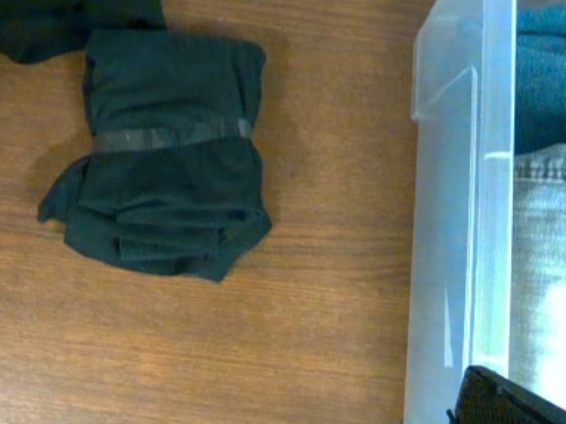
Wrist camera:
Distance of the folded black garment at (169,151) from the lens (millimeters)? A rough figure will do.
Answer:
287 mm.
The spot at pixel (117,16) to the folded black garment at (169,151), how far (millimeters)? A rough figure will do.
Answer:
99 mm.
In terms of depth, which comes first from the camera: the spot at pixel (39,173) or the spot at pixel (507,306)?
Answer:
The spot at pixel (507,306).
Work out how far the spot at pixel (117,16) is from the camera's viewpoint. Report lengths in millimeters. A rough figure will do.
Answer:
304 mm.
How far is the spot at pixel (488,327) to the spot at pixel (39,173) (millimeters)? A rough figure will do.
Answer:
284 mm.
